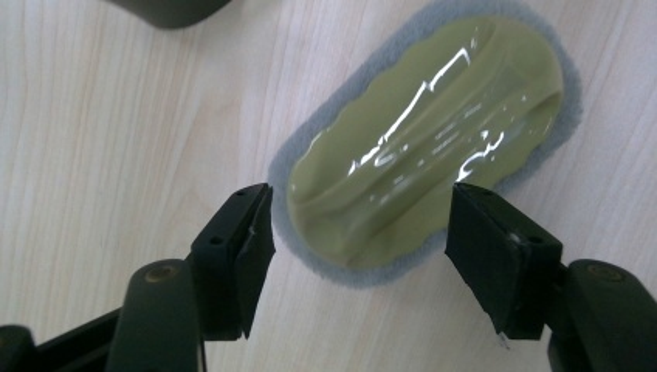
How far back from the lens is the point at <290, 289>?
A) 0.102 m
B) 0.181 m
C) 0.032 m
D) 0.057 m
B

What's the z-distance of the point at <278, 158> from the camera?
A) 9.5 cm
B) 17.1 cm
B

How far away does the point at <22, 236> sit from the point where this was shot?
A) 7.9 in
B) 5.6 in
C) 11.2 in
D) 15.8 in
A

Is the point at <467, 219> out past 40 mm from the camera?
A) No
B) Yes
B

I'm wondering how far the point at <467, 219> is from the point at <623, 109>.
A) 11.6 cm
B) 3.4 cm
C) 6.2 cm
A

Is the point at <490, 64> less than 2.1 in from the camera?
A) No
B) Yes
A

